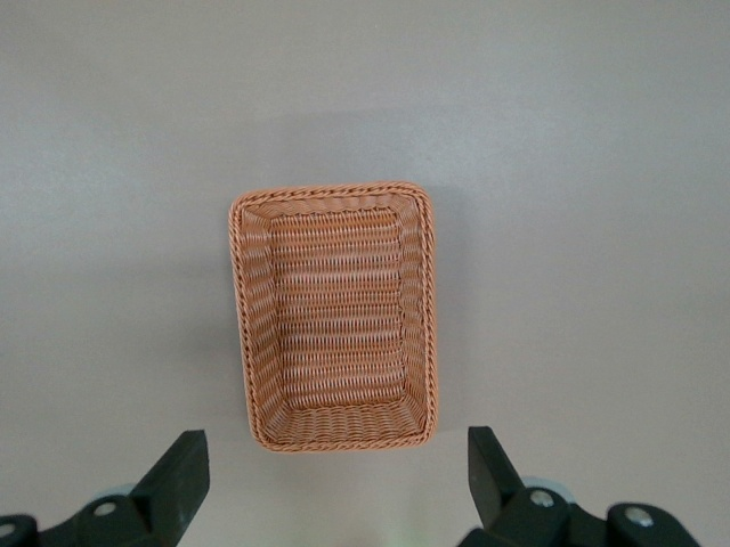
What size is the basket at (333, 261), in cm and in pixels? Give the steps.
Physical span ≈ 33.3 cm
Opposite edges: (329, 187), (344, 449)
Apparent span = √((344 − 329)² + (449 − 187)²) = 262 px
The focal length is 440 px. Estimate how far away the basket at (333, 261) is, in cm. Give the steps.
Distance from the camera = focal length × physical span / apparent span = 440 × 33.3 / 262 = 55.9 cm
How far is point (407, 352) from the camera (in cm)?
59.3
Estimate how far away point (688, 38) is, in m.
0.530
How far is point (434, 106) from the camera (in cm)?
55.0
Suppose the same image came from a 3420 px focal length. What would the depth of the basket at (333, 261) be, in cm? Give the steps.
Distance from the camera = focal length × physical span / apparent span = 3420 × 33.3 / 262 = 434.7 cm
